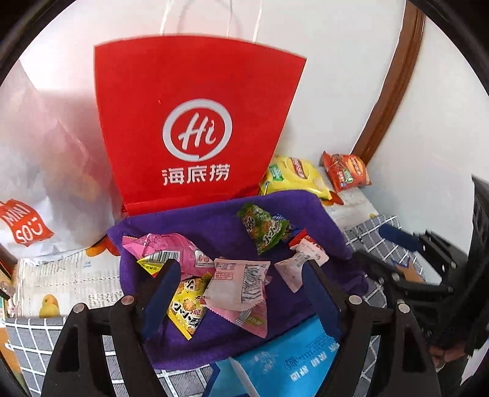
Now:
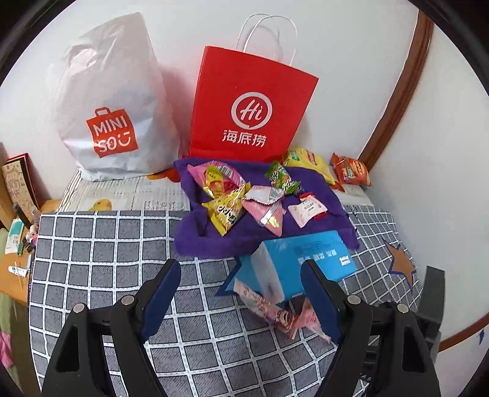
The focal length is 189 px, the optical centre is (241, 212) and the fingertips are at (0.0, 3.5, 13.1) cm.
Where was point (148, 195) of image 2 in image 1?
[91, 286]
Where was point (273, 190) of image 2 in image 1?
[248, 272]
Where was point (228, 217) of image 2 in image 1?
[188, 321]
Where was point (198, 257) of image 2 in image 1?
[165, 370]
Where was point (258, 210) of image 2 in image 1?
[228, 313]
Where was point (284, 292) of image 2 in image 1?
out of view
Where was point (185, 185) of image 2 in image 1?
[124, 271]
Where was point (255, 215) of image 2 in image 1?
[225, 316]
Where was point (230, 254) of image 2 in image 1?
[202, 366]
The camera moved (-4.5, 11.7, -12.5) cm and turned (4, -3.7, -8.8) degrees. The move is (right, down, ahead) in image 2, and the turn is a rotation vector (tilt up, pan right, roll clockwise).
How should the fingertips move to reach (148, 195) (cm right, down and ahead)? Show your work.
Same point in image 1: (91, 286)
Lens distortion: too large to triangulate
Depth ≈ 32.2 cm
Right of the camera ≈ -17.3 cm
Down from the camera ≈ -3.1 cm
From the fingertips = (right, down, depth) - fingertips = (-17.3, -3.1, 32.2) - (0.0, 3.5, 13.1) = (-17.3, -6.6, 19.1) cm
If I closed now, would that point be between the fingertips? no
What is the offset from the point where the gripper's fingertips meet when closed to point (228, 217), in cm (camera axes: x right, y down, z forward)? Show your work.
Same point in image 1: (188, 321)
Lens distortion: too large to triangulate
Depth ≈ 29.9 cm
Right of the camera = (x - centre x) × depth / focal length = (228 - 241) × 29.9 / 189 = -2.1 cm
Down from the camera = (y - centre y) × depth / focal length = (217 - 212) × 29.9 / 189 = 0.8 cm
From the fingertips = (right, down, depth) - fingertips = (-2.1, 0.8, 29.9) - (0.0, 3.5, 13.1) = (-2.1, -2.7, 16.8) cm
If I closed now, would that point be between the fingertips? no
